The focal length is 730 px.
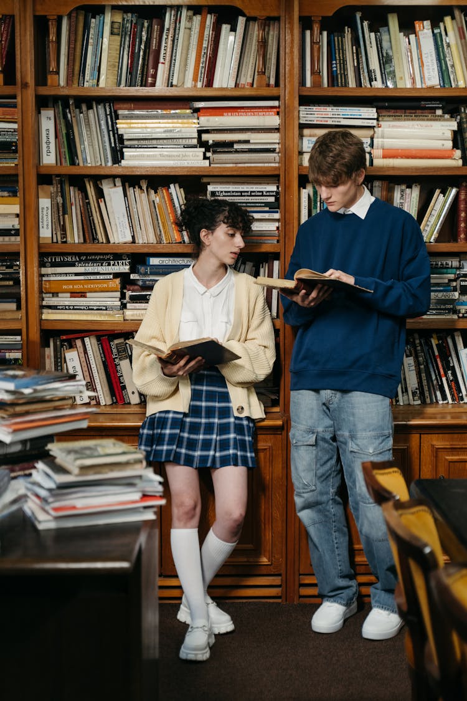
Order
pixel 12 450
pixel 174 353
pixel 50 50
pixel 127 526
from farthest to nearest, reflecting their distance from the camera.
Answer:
pixel 50 50 → pixel 174 353 → pixel 12 450 → pixel 127 526

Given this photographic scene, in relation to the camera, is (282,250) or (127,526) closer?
(127,526)

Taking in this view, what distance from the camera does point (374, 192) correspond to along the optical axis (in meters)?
2.99

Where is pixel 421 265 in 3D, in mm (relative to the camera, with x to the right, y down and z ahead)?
(660, -297, 2543)

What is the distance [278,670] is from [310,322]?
3.86 feet

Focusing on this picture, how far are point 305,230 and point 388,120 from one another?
2.05 feet

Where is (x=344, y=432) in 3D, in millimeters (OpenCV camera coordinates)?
(391, 289, 2568)

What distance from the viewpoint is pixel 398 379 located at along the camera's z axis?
2.55 meters

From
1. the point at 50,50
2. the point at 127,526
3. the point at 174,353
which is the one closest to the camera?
the point at 127,526

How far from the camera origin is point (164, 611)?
2756 mm

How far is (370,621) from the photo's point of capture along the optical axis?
2.51 metres

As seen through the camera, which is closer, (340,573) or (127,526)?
(127,526)

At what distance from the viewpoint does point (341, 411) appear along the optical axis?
8.38 ft

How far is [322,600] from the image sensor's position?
2.79 meters

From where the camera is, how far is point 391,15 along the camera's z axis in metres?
2.94

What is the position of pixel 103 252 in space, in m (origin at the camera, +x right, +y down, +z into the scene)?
(-0.53, -0.40, 2.96)

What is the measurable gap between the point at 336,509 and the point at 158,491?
137 centimetres

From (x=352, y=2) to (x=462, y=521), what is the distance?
221cm

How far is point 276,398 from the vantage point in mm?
2998

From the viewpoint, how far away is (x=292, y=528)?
2830 millimetres

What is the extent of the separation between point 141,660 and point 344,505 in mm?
1609

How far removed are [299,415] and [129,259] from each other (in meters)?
0.98

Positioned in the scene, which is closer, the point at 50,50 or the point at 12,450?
the point at 12,450
